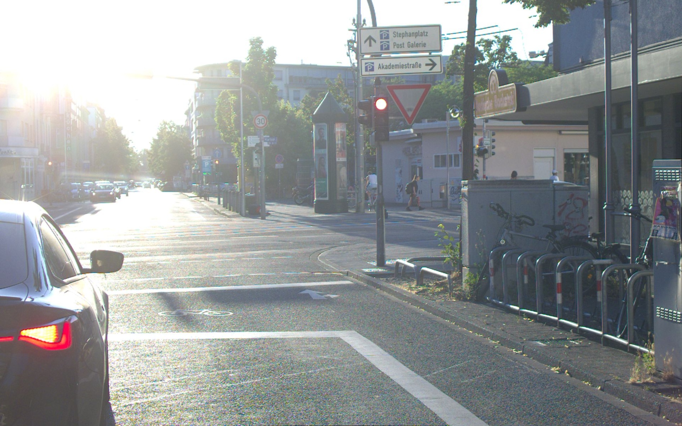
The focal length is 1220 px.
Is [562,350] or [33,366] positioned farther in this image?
[562,350]

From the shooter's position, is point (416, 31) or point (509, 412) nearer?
point (509, 412)

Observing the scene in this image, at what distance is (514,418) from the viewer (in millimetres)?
8098

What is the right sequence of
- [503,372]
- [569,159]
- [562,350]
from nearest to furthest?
[503,372] < [562,350] < [569,159]

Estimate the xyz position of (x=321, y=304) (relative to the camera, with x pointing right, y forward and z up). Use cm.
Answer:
(-22, 1572, -123)

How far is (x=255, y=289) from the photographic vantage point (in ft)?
58.3

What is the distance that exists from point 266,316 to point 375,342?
2594mm

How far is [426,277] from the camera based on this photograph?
19.4 metres

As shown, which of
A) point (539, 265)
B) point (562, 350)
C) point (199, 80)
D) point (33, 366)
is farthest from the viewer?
point (199, 80)

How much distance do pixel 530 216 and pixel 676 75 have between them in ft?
10.3

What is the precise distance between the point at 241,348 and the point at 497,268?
4.14m

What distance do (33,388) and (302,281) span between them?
14.5m

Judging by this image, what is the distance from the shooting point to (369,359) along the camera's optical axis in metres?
10.8

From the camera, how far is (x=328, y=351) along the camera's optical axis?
1130 centimetres

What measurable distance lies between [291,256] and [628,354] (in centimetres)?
1535

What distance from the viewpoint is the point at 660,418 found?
8.23 meters

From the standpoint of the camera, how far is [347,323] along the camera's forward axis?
13.6 m

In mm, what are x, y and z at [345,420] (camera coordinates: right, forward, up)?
(44, 7958, -1375)

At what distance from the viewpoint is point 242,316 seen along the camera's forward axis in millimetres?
14181

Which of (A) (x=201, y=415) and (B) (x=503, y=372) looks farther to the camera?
(B) (x=503, y=372)

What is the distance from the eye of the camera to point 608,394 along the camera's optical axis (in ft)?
30.0

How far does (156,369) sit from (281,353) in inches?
57.7

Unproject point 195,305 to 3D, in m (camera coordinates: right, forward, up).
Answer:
(-1.83, 15.46, -1.23)
